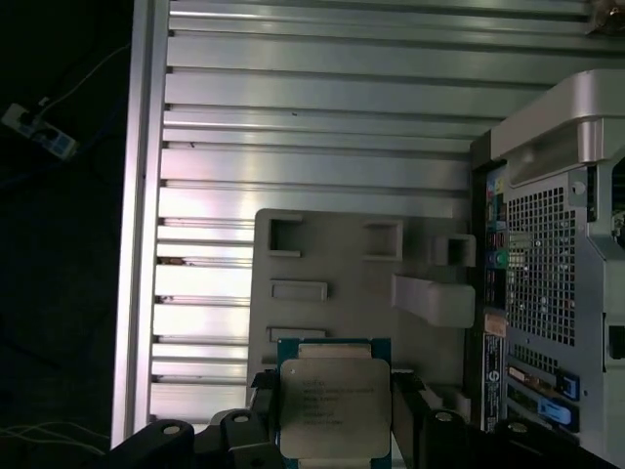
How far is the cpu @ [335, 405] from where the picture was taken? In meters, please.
0.143 m
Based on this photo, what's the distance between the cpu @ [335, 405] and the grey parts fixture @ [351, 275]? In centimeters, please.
25.0 cm
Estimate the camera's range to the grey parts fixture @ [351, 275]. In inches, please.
15.3 in
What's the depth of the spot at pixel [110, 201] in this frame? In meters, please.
1.203 m
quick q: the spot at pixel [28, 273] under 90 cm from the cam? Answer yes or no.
no
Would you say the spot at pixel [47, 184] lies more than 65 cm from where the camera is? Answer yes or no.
yes
